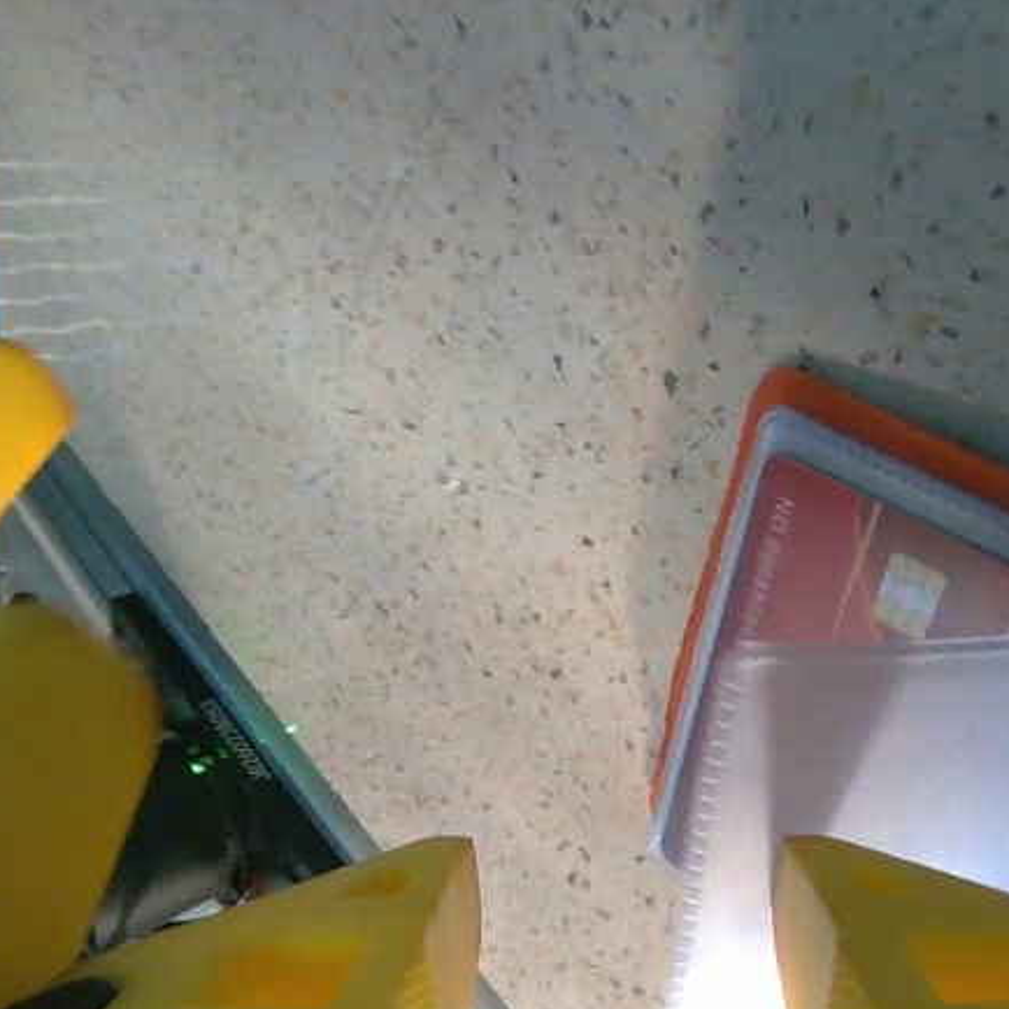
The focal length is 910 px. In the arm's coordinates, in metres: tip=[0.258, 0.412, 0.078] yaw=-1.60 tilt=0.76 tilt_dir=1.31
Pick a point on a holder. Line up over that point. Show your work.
Holder: at (982, 652)
Where the gripper would land: (919, 672)
Error right in the picture ≈ 0.016 m
Error up in the picture ≈ 0.014 m
Picture right, in the arm's axes = (cos(yaw), sin(yaw)) = (cos(-1.60), sin(-1.60)) = (-0.029, -1.000)
Picture up, in the arm's axes = (-sin(yaw), cos(yaw)) = (1.000, -0.029)
Move = error right × picture right + error up × picture up = 0.016 × (-0.029, -1.000) + 0.014 × (1.000, -0.029) = (0.014, -0.016) m
Target = tip + move = (0.258, 0.412) + (0.014, -0.016) = (0.272, 0.396) m
Length of the move = √(0.014² + (-0.016)²) = 0.021 m
Lined up to begin with (within 0.02 m)? 0.021 ≥ 0.02, so no
